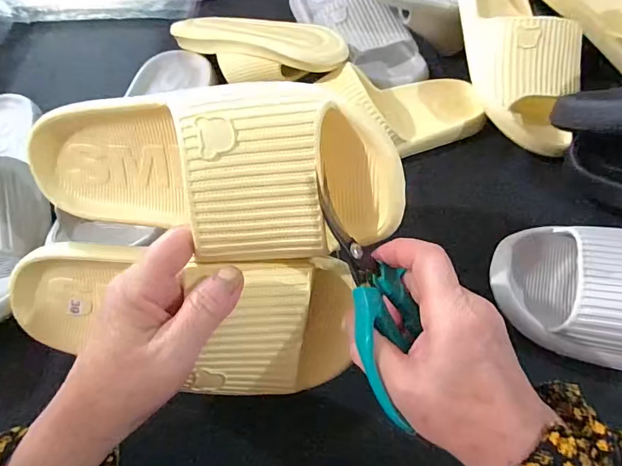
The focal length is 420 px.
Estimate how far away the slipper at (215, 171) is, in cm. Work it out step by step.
Edge pixels: (37, 185), (400, 157)
Real span across the line of sight ≈ 22.5 cm
Span in the image = sqrt((400 - 37)^2 + (185 - 157)^2) = 364 px
Depth = focal length * real span / span in the image = 420 * 22.5 / 364 = 26.0 cm
